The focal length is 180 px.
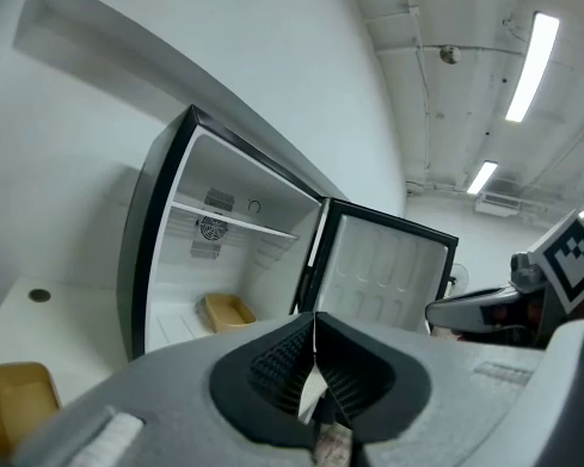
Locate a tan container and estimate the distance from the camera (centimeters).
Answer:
[229,309], 54.1 centimeters

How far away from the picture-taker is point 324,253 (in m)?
0.485

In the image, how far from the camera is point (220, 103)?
540mm

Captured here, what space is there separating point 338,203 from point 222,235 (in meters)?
0.350

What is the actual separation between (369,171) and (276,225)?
1.309 m

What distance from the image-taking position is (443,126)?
182.6 centimetres

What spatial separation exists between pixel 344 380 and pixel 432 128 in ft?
10.698

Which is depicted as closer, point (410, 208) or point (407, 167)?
point (407, 167)

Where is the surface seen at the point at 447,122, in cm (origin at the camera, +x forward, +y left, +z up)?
(173.2, -216.9, 159.6)

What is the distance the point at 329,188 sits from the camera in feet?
3.814

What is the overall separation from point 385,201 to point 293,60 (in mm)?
2042

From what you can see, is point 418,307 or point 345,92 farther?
point 345,92

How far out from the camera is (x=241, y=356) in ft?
0.212

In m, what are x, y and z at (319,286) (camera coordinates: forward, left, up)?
(0.483, -0.073, -0.146)

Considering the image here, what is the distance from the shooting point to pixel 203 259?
50.8cm

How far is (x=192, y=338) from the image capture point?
36.9 cm

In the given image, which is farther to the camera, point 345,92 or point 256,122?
point 345,92

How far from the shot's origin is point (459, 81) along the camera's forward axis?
1102 mm
